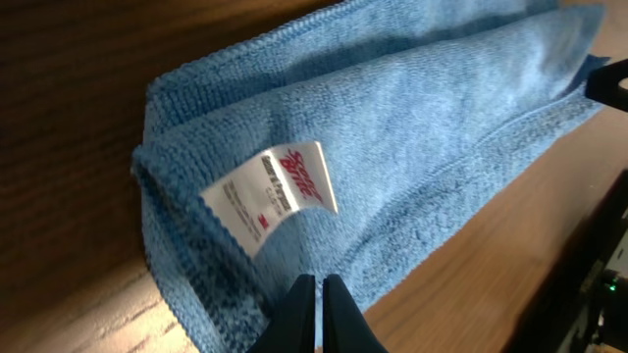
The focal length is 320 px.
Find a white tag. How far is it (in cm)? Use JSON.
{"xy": [278, 185], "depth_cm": 8.7}
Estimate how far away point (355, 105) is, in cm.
11.2
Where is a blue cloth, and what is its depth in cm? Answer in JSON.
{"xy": [430, 84], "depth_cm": 13.3}
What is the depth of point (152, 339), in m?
0.104
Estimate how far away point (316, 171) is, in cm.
8.5
